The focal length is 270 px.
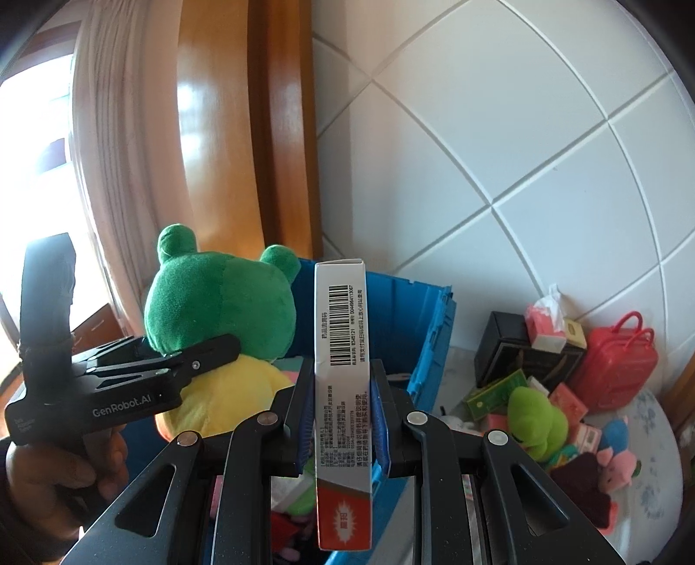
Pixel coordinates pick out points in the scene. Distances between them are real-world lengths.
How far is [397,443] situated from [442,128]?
64.2cm

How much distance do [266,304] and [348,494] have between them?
13.7 centimetres

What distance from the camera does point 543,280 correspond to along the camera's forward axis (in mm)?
559

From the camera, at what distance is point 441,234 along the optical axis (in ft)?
2.080

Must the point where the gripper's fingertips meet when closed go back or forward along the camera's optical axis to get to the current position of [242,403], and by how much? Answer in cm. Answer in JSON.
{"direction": "forward", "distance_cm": 2.2}

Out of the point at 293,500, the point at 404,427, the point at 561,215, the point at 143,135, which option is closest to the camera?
the point at 404,427

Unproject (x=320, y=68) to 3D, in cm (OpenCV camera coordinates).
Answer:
(-5.8, -59.5, 50.9)

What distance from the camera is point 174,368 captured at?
0.121m

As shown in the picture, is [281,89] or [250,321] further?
[281,89]

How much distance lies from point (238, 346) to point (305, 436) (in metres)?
0.107

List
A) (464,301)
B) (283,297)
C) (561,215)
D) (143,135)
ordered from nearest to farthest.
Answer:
(283,297), (561,215), (464,301), (143,135)

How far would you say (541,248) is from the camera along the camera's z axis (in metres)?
0.525

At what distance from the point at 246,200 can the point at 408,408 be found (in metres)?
0.678

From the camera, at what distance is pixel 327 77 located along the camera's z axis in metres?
0.518

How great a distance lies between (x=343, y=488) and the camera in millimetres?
88

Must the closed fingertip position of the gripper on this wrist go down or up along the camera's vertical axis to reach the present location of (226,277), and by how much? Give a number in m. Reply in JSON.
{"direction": "up", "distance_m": 0.050}

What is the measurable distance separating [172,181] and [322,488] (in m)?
1.303

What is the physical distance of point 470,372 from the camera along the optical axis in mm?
682

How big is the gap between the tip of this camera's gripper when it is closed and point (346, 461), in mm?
46

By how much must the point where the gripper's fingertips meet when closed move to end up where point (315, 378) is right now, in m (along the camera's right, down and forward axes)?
(-0.012, -0.003, -0.022)

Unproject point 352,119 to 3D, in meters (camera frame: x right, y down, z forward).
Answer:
(0.024, -0.445, 0.565)

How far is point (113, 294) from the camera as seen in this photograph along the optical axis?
92.2cm

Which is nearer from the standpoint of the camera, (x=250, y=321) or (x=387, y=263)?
(x=250, y=321)

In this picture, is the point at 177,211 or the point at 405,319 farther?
the point at 177,211

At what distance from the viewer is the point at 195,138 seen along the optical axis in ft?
1.917

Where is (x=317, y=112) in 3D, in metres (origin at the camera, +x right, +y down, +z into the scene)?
(-0.066, -0.487, 0.585)

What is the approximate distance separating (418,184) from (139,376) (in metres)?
0.651
